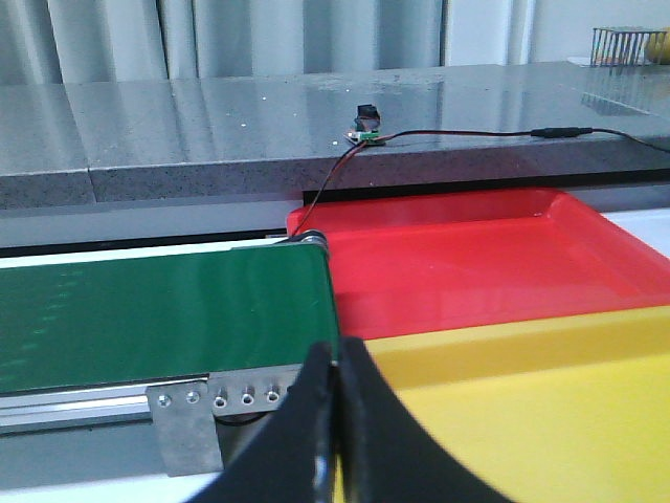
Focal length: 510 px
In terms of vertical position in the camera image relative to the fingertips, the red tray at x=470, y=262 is further up.
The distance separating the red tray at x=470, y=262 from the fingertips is 432 mm.
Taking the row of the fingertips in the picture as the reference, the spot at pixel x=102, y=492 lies below it.
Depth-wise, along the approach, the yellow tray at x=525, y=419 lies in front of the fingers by 177 mm.
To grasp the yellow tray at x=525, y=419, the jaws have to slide right.
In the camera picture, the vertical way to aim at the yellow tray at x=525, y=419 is down.
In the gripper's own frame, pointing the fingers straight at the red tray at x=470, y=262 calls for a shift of 135 mm to the right and 136 mm down.
